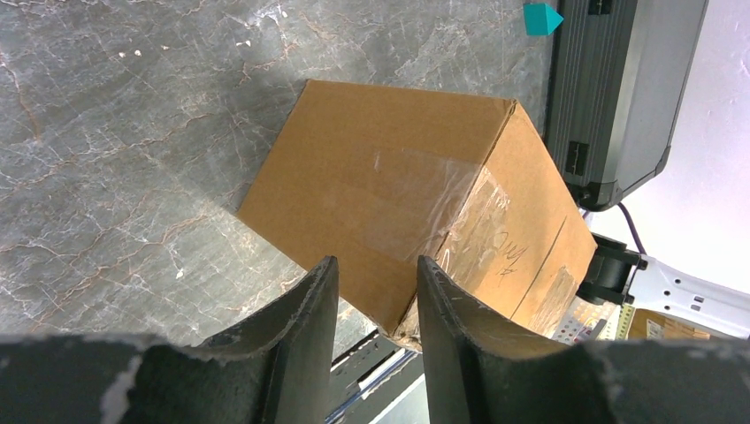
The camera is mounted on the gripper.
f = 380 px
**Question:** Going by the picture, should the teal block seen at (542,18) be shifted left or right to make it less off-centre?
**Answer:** left

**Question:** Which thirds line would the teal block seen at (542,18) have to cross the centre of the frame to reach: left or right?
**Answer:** left

